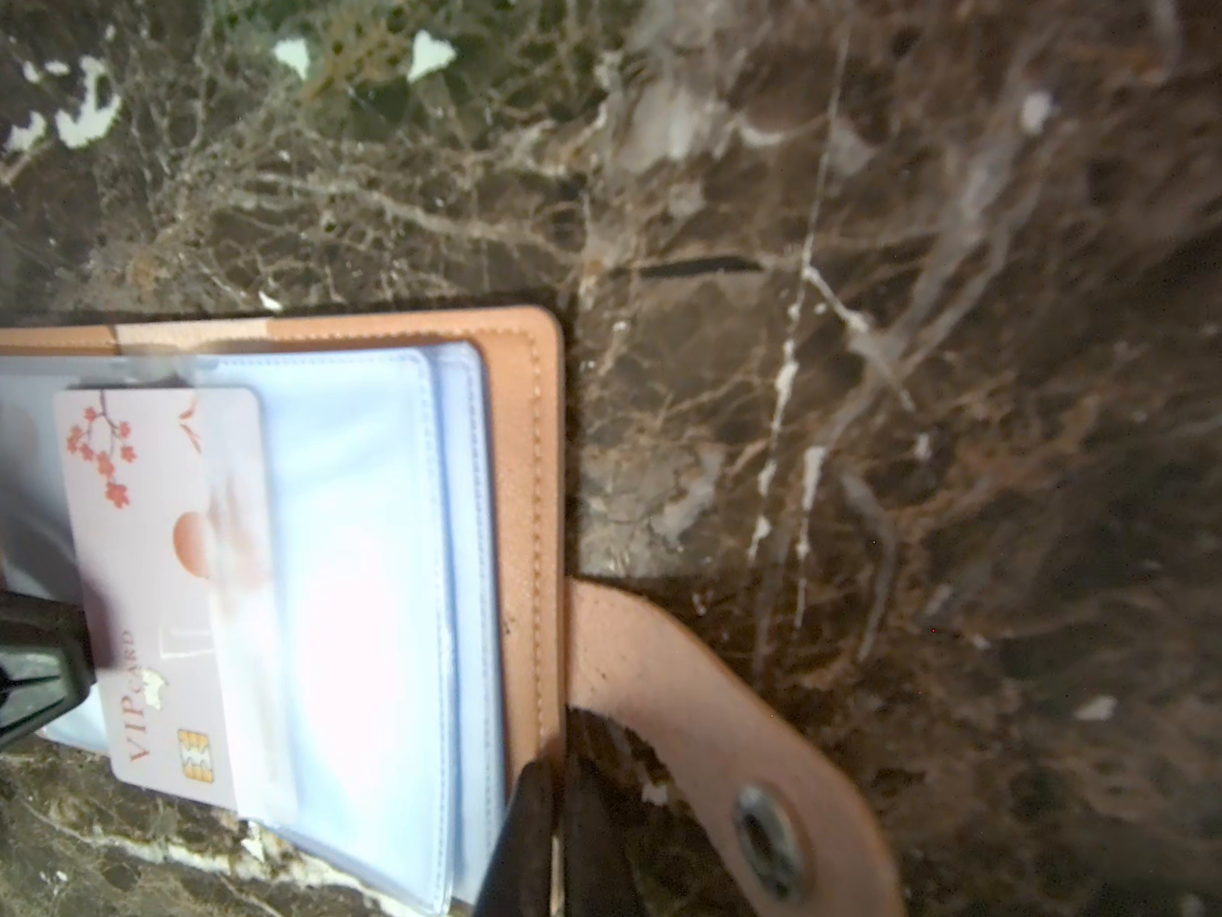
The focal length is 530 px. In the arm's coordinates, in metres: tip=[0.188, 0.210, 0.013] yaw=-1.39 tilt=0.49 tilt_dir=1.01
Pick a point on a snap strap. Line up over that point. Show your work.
Snap strap: pixel (720, 732)
Where the gripper would land: (557, 775)
Offset right in the image: about 0.028 m
Offset up in the image: about 0.016 m
Image right, in the arm's axes = (cos(yaw), sin(yaw)) = (cos(-1.39), sin(-1.39)) = (0.180, -0.984)
Image up, in the arm's axes = (-sin(yaw), cos(yaw)) = (0.984, 0.180)
Move = offset right * image right + offset up * image up = 0.028 * (0.180, -0.984) + 0.016 * (0.984, 0.180) = (0.021, -0.025) m
Goal = tip + move = (0.188, 0.210) + (0.021, -0.025) = (0.209, 0.185) m
Length of the move = sqrt(0.021^2 + (-0.025)^2) = 0.033 m
Lined up before moving (within 0.02 m)? 0.033 >= 0.02, so no
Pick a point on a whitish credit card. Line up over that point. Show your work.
Whitish credit card: pixel (168, 569)
Where the gripper would land: (557, 775)
Offset right in the image: about -0.083 m
Offset up in the image: about 0.032 m
Image right, in the arm's axes = (cos(yaw), sin(yaw)) = (cos(-1.39), sin(-1.39)) = (0.180, -0.984)
Image up, in the arm's axes = (-sin(yaw), cos(yaw)) = (0.984, 0.180)
Move = offset right * image right + offset up * image up = -0.083 * (0.180, -0.984) + 0.032 * (0.984, 0.180) = (0.017, 0.087) m
Goal = tip + move = (0.188, 0.210) + (0.017, 0.087) = (0.205, 0.297) m
Length of the move = sqrt(0.017^2 + 0.087^2) = 0.089 m
Lined up before moving (within 0.02 m)? 0.089 >= 0.02, so no
